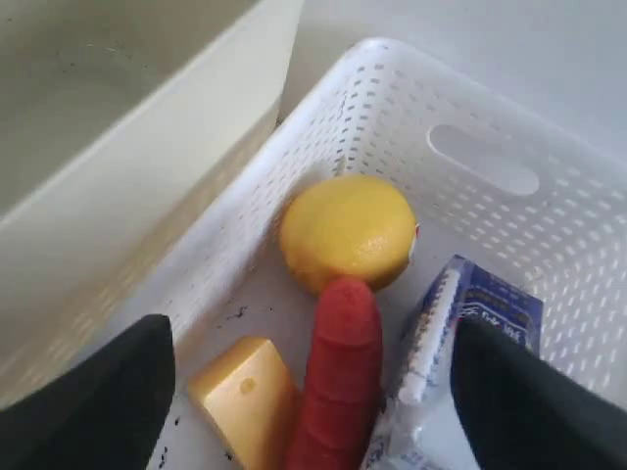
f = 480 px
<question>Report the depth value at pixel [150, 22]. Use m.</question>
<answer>Approximately 0.257 m.</answer>
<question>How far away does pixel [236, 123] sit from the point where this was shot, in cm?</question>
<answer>Approximately 16.2 cm.</answer>
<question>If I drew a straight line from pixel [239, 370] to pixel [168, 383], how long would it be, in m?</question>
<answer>Approximately 0.062 m.</answer>
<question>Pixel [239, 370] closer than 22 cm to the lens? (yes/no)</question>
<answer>Yes.</answer>
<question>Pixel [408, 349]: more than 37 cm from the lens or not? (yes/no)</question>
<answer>No.</answer>
